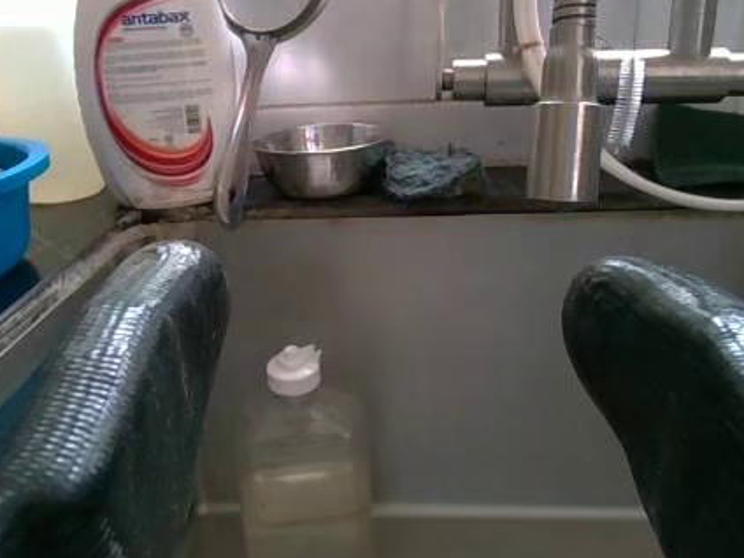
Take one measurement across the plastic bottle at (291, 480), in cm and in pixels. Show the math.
Actual span ≈ 7.6 cm
Endpoints: (240, 484), (370, 475)
Apparent span = √((370 - 240)² + (484 - 475)²) = 130 px
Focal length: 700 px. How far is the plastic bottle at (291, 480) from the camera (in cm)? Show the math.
Depth = focal length × actual span / apparent span = 700 × 7.6 / 130 = 40.9 cm
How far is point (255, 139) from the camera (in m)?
0.441
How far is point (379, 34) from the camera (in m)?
0.441
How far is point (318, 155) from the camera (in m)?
0.404
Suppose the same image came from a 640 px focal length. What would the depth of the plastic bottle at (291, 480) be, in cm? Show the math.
Depth = focal length × actual span / apparent span = 640 × 7.6 / 130 = 37.4 cm
